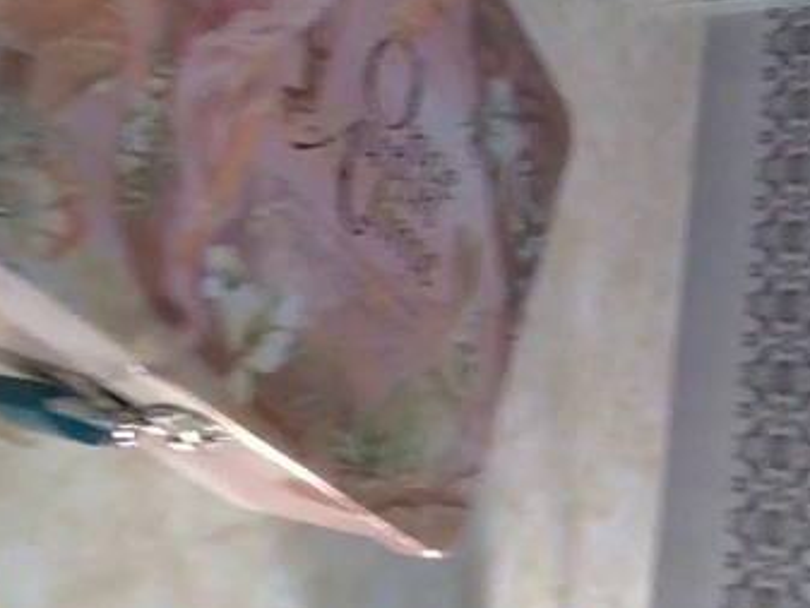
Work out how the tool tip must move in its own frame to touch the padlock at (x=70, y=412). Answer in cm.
left by 8.8 / down by 6.9 / forward by 11.6
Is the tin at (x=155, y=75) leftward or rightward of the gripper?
left
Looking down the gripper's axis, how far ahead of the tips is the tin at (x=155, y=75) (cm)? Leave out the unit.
12.2
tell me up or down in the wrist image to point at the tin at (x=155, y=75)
up
